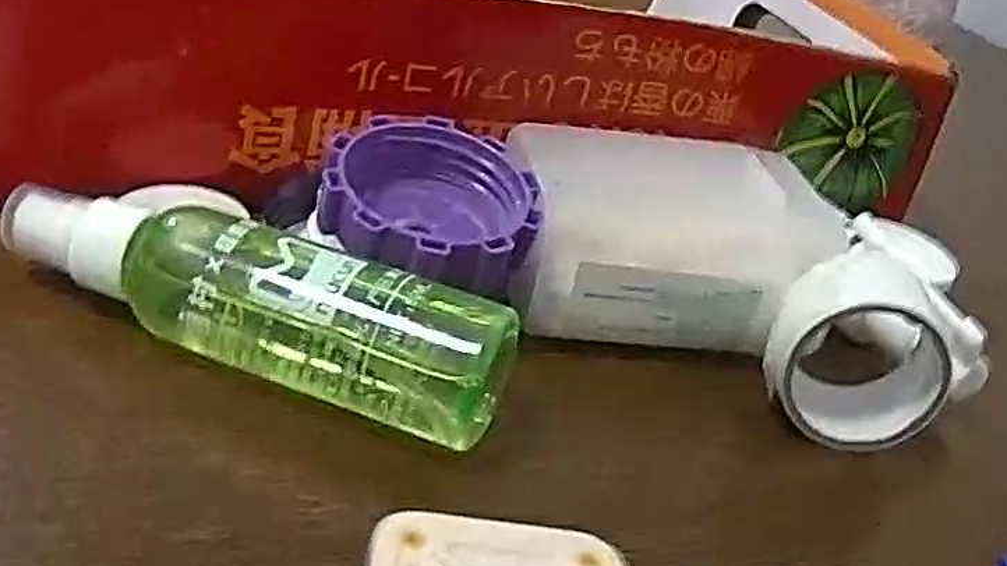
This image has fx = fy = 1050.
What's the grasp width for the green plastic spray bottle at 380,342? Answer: 0.030 meters
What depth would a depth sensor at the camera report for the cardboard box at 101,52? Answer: 0.250 meters
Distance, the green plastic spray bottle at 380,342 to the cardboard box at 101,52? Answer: 0.119 meters
